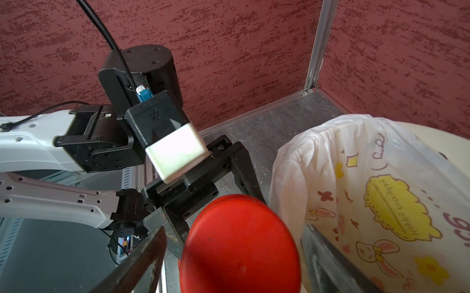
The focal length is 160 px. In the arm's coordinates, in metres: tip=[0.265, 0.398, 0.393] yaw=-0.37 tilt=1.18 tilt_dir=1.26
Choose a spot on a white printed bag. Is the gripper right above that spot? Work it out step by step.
White printed bag: at (356, 178)
Going straight down, the gripper lands at: (233, 237)
Error right in the image ≈ 0.165 m
Error up in the image ≈ 0.102 m
Image right, in the arm's axes = (cos(yaw), sin(yaw)) = (cos(-0.37), sin(-0.37)) = (0.932, -0.362)
Image up, in the arm's axes = (-sin(yaw), cos(yaw)) = (0.362, 0.932)
Move = error right × image right + error up × image up = 0.165 × (0.932, -0.362) + 0.102 × (0.362, 0.932) = (0.191, 0.035) m
Goal = tip + move = (0.265, 0.398) + (0.191, 0.035) = (0.456, 0.433) m
Length of the move = √(0.191² + 0.035²) = 0.194 m
Lined up (within 0.02 m)? 0.194 ≥ 0.02, so no
